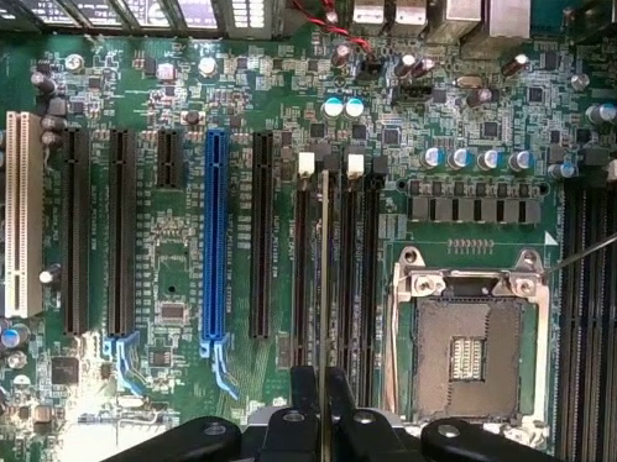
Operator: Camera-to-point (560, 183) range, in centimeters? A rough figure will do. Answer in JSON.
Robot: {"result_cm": 23}
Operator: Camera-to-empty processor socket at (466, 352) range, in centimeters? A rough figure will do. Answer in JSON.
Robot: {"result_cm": 23}
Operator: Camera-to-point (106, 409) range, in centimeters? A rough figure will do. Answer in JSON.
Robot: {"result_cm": 21}
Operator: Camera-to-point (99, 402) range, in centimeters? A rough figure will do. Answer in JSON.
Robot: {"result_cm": 21}
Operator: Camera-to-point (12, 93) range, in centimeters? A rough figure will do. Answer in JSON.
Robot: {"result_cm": 21}
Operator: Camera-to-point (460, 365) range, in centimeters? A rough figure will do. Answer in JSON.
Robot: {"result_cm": 23}
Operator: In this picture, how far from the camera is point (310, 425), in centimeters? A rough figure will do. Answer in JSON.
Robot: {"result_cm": 11}
